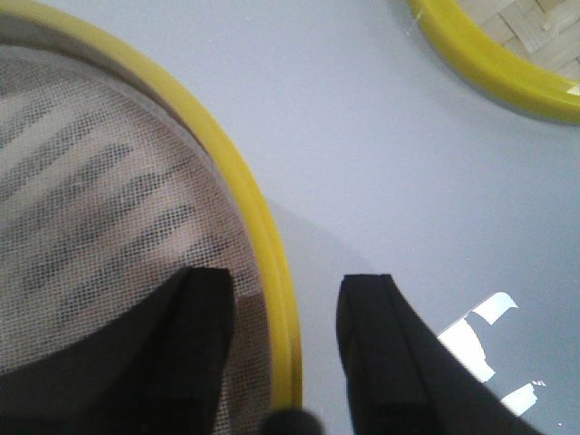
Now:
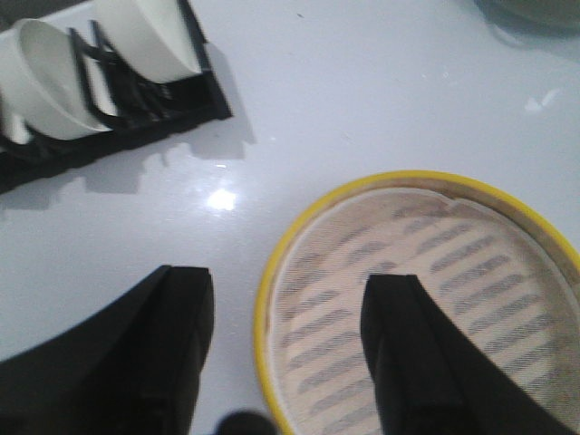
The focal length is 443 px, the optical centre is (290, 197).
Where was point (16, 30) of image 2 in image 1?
out of view
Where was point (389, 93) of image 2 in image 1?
out of view
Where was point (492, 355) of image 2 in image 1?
hidden
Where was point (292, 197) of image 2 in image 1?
out of view
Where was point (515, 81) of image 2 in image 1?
out of view
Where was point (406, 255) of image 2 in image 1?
out of view
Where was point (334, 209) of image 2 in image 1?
out of view
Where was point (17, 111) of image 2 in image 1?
out of view
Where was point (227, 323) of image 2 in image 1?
out of view
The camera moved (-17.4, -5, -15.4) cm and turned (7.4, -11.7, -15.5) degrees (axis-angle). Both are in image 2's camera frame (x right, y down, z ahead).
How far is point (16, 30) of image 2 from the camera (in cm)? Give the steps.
Match in image 1: out of view, so can't triangulate
Estimated depth ≈ 39.3 cm
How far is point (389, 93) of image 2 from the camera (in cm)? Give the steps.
Match in image 1: out of view, so can't triangulate
Estimated depth ≈ 48.2 cm
